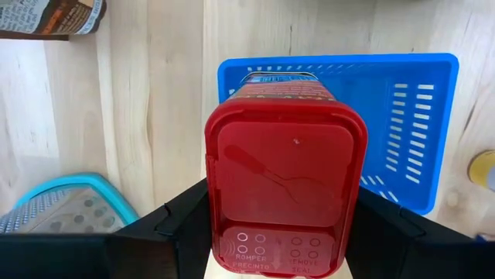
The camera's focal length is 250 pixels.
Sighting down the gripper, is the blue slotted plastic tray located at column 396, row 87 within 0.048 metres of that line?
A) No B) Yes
A
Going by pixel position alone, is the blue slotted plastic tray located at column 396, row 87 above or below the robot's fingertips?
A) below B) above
B
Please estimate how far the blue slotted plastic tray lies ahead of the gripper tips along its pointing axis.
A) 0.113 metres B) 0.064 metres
A
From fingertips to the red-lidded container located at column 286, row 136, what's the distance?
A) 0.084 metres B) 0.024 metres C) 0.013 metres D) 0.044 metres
D
